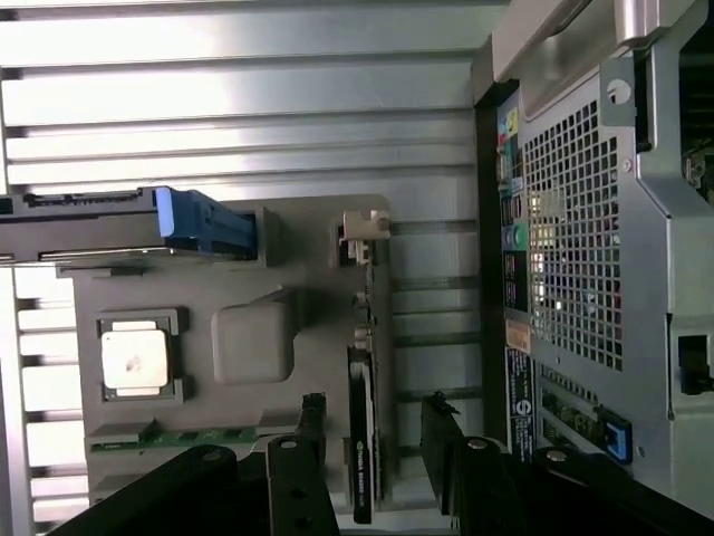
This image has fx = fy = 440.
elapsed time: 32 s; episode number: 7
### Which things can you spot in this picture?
Gripper fingers, grey tray with computer parts, metal computer case, ridged metal surface

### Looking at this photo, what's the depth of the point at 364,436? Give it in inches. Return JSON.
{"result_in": 9.1}

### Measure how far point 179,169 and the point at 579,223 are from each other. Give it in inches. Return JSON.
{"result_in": 10.1}

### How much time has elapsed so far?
32 s

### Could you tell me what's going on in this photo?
A black robot gripper hovers over a grey tray holding computer parts, next to an open metal computer case on a ridged silver surface.

